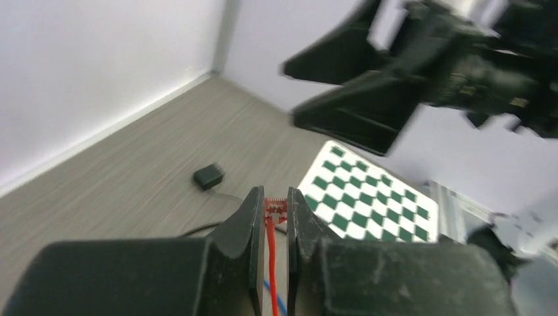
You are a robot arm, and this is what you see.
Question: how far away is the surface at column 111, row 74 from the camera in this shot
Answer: About 51.6 cm.

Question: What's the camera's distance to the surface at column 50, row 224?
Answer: About 40.2 cm.

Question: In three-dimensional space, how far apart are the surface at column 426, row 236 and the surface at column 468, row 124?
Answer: About 30.5 cm.

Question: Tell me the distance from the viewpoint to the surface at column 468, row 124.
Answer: About 71.8 cm.

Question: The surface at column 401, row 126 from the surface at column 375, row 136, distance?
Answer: About 2.0 cm.

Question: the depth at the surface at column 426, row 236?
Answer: About 65.9 cm.

